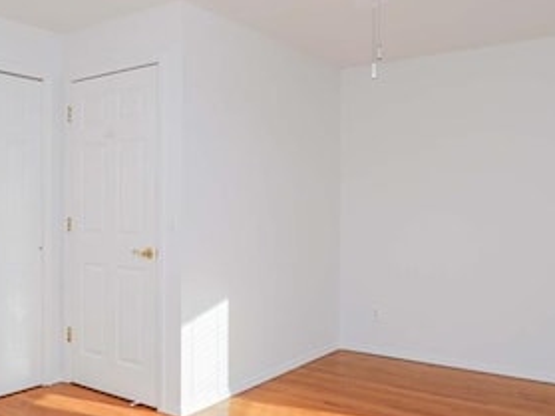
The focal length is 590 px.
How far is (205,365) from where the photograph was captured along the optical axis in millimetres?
3687

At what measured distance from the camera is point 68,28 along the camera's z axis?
13.0 feet

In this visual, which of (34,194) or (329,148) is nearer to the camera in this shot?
(34,194)

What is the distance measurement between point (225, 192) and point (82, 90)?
124 centimetres

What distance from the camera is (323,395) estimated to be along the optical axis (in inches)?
158

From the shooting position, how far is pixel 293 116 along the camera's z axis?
4649 millimetres

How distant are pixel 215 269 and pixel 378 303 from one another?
1892mm

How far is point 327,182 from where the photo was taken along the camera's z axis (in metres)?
5.15

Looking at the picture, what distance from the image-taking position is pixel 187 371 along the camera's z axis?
3539 mm

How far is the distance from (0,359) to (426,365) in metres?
3.22

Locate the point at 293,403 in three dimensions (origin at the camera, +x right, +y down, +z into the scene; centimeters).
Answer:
(9, 126, 381)

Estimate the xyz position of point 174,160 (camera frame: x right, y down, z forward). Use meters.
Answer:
(-0.64, -0.29, 3.52)

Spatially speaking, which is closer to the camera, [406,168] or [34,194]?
[34,194]

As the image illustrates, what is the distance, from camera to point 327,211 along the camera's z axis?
202 inches

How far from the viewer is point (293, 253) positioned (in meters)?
4.64

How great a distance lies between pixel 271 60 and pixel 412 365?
266 cm

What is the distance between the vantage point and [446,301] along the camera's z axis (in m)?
4.82

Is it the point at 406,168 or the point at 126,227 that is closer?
the point at 126,227

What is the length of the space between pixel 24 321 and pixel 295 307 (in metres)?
2.03

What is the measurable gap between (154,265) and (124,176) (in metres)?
0.63

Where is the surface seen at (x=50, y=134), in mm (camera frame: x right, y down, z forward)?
(-1609, -519, 4006)
